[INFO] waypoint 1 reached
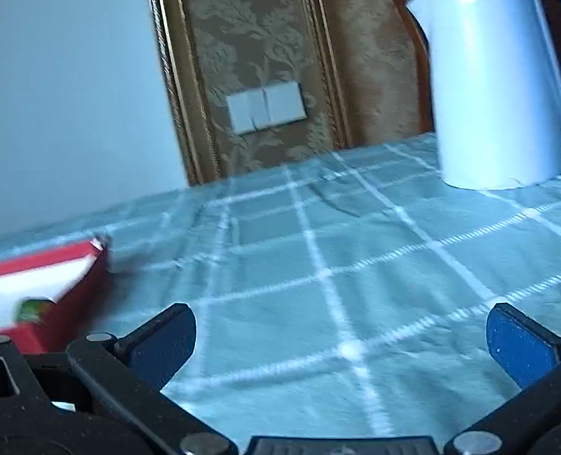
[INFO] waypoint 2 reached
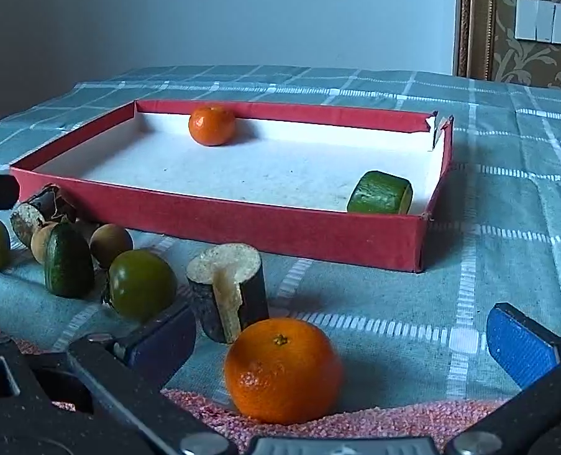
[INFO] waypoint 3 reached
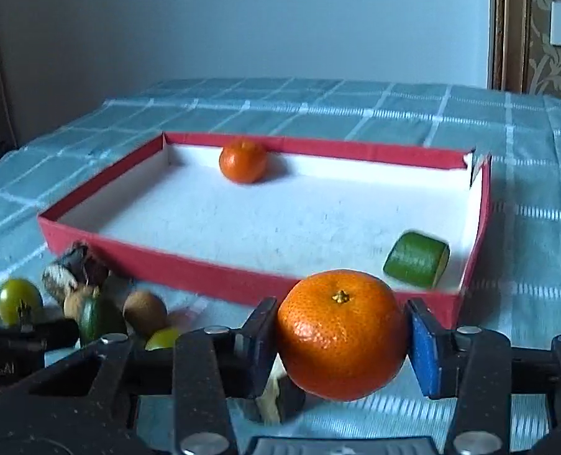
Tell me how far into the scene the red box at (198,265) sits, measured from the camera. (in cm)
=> 27.0 centimetres
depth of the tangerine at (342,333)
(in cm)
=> 11.3 centimetres
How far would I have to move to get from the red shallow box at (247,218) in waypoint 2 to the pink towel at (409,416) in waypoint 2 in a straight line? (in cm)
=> 14.6 centimetres
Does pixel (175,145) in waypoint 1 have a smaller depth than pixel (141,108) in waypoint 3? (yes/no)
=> no
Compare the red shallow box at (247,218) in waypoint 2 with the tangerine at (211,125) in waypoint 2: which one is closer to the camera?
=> the red shallow box
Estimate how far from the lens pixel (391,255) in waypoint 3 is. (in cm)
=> 27.0 centimetres
